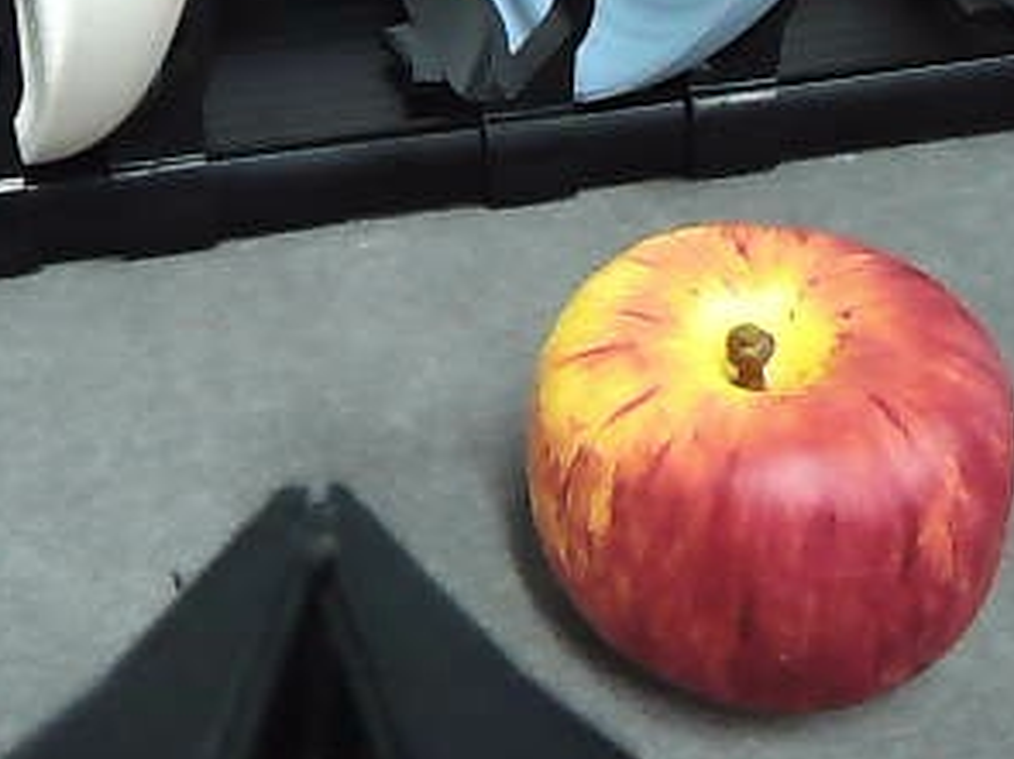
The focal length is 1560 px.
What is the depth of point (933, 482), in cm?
21.6
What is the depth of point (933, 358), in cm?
22.5
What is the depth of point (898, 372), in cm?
22.4
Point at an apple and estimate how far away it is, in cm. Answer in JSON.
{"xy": [768, 461], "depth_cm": 21.9}
